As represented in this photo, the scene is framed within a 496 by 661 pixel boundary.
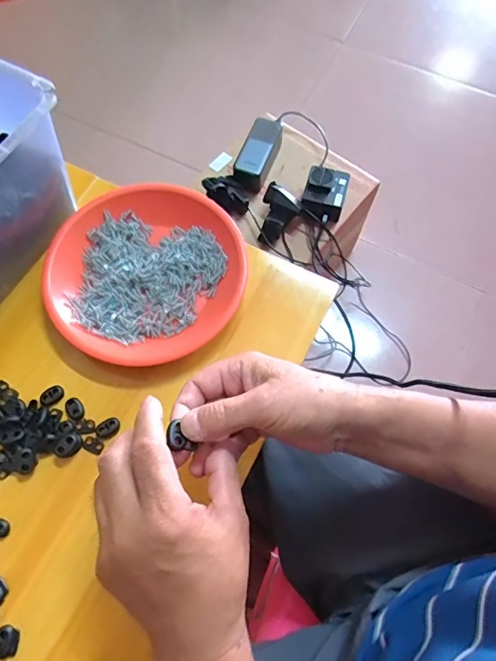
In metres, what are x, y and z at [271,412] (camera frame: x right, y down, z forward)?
(0.016, 0.054, 0.298)

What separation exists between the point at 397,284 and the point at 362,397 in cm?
82.8

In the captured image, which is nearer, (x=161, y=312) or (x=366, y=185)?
(x=161, y=312)

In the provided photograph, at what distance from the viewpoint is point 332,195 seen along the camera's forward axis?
0.776m

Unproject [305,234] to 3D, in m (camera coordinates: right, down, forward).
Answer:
(0.102, -0.170, 0.796)

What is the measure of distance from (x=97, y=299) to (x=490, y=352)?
940 mm

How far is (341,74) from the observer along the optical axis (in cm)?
136.7

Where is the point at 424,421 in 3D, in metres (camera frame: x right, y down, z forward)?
(0.126, 0.065, 0.321)

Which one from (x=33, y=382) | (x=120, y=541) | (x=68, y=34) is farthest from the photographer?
(x=68, y=34)

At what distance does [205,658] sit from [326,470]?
0.214 meters

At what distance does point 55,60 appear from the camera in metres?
1.500

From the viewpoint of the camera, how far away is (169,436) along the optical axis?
12.26 inches

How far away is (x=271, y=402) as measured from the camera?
0.979 ft

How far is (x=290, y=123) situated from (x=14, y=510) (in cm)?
82.9

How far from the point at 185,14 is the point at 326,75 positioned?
1.699ft

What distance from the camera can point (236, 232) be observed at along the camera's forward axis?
45.8 centimetres

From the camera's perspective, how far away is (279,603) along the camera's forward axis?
1.764 ft

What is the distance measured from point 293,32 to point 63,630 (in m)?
1.694

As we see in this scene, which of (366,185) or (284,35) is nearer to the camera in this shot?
(366,185)

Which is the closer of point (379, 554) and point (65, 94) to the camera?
point (379, 554)

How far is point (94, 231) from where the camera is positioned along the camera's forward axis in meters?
0.468

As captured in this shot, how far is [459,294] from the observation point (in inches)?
40.50

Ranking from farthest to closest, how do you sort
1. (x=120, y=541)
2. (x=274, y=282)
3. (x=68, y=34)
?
1. (x=68, y=34)
2. (x=274, y=282)
3. (x=120, y=541)
